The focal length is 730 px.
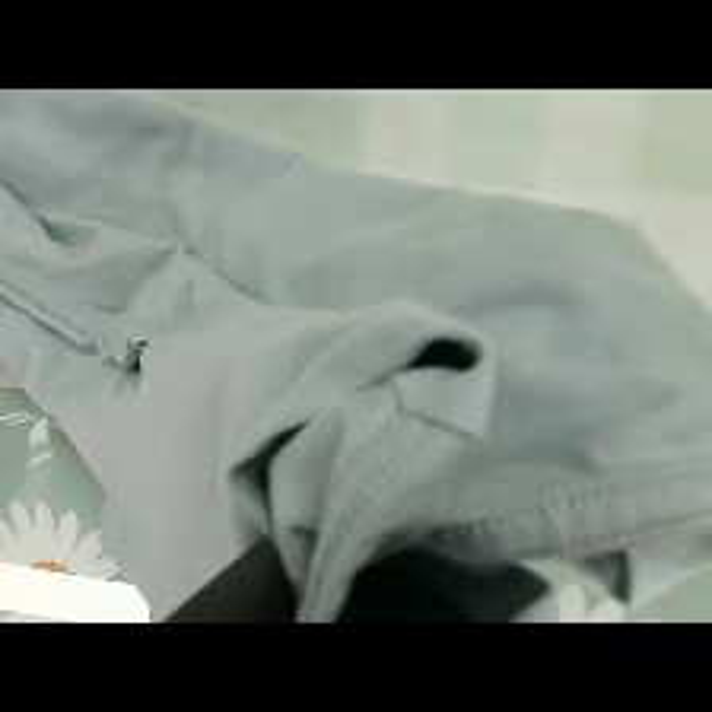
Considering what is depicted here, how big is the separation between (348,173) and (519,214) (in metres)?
0.086

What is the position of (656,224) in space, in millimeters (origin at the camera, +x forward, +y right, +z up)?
(316, 150, 74)

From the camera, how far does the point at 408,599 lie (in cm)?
14.0

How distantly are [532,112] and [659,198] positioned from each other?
0.066m

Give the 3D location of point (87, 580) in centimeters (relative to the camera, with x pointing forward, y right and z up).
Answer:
(47.4, -14.4, -12.0)

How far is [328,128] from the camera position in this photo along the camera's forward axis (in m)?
0.346

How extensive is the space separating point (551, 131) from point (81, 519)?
34.8cm

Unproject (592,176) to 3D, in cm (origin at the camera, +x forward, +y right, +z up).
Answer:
(31.8, 12.4, 9.6)

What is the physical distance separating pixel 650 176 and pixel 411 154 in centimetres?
10.3

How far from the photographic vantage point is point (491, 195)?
0.346 metres

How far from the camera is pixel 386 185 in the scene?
1.182 ft

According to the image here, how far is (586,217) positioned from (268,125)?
158 millimetres

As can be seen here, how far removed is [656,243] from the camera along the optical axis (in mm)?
319

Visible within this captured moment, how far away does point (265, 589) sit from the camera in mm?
145

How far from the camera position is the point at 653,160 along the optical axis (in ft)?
1.016

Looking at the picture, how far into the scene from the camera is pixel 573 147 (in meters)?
0.317

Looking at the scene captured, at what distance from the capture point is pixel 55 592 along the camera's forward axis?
484 millimetres

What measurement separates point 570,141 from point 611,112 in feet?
0.062
